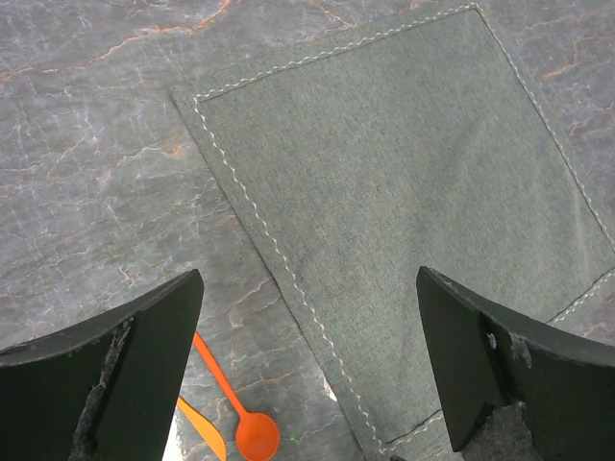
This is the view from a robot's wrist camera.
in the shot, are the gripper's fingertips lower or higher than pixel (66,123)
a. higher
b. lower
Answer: b
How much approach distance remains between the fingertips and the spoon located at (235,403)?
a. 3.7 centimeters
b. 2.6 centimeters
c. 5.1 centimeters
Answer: b
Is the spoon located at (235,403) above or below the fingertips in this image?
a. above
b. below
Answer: b
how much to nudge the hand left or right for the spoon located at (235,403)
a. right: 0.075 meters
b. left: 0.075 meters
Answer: b
